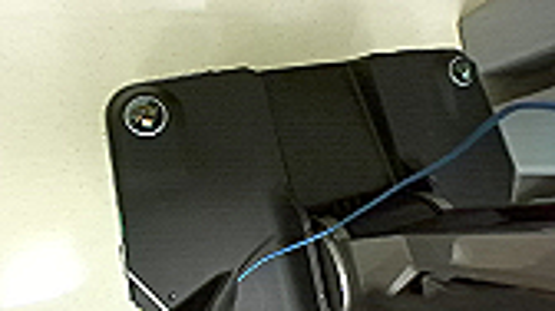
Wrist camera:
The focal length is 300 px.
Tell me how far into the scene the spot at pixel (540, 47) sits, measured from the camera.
about 778 mm
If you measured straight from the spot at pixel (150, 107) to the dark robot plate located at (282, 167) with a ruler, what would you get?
about 196 mm
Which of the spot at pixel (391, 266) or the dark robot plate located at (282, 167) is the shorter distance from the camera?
the spot at pixel (391, 266)
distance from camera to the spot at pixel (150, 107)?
about 399 mm
